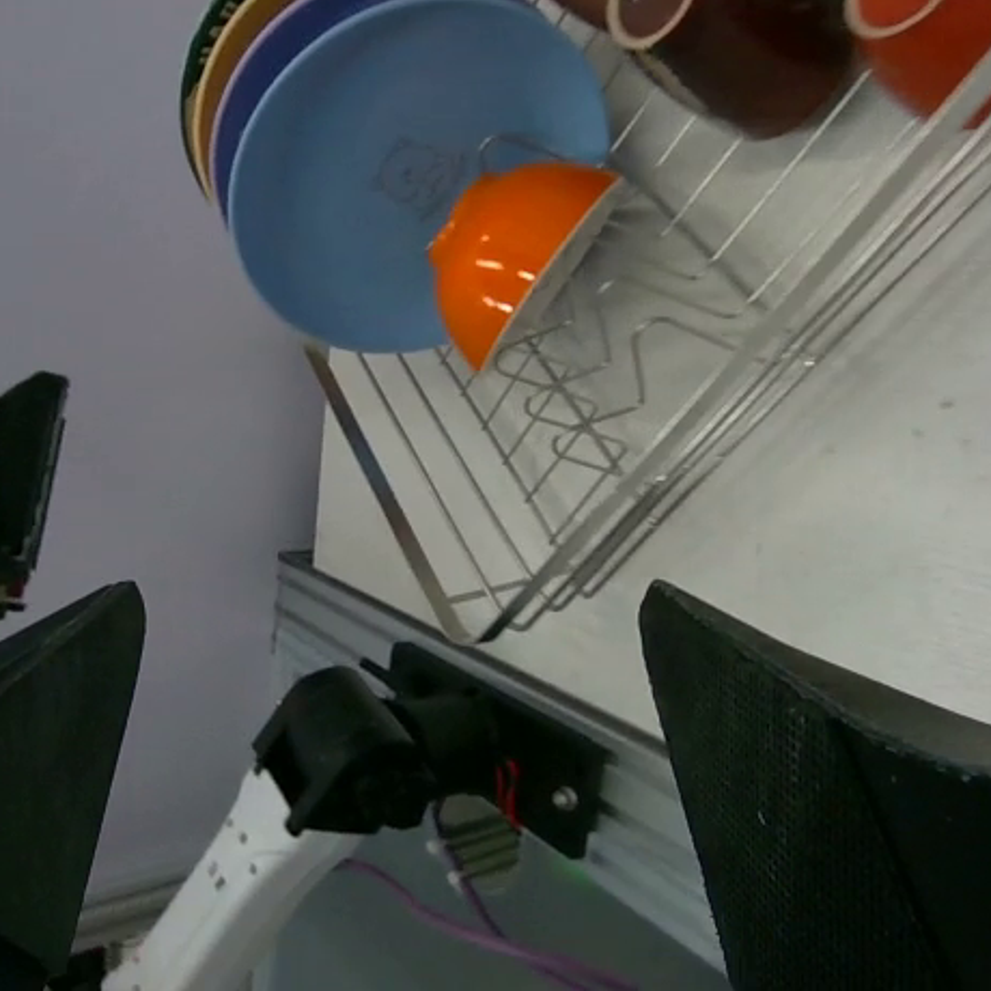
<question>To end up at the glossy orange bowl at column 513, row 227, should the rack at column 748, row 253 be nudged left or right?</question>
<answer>Left</answer>
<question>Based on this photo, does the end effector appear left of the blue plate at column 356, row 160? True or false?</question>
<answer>False</answer>
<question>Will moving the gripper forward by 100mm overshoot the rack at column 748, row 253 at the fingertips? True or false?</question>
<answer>False</answer>
